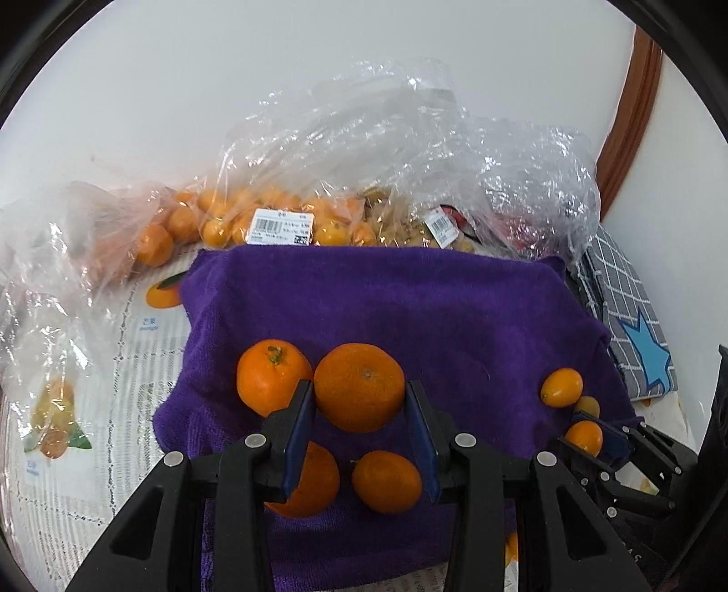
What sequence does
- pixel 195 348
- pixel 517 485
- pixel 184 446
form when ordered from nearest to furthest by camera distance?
1. pixel 517 485
2. pixel 184 446
3. pixel 195 348

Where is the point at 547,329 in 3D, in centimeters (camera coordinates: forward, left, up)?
(23.6, -19.0, -1.3)

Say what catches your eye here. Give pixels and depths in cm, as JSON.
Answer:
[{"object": "purple towel", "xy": [410, 301], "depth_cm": 22.9}, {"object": "small kumquat", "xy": [583, 437], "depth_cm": 12.6}, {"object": "large tangerine", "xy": [358, 386], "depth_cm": 10.5}]

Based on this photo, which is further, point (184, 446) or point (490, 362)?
point (490, 362)

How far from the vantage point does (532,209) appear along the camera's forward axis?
26.9 centimetres

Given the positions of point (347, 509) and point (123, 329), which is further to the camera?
point (123, 329)

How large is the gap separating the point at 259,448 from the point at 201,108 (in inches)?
12.37

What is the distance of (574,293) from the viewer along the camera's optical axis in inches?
11.50

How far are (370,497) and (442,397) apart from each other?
8.8 cm

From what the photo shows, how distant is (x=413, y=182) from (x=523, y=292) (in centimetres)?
16.2

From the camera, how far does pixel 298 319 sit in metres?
0.195

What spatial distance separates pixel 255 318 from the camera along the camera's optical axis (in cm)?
18.0

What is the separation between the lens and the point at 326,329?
197 millimetres

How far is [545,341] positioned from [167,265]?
36.8 cm

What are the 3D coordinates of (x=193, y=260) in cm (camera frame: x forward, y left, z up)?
(22.3, 15.4, 5.2)

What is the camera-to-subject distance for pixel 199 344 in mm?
136

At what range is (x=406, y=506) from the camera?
0.371ft

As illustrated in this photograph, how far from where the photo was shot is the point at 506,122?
0.670 ft
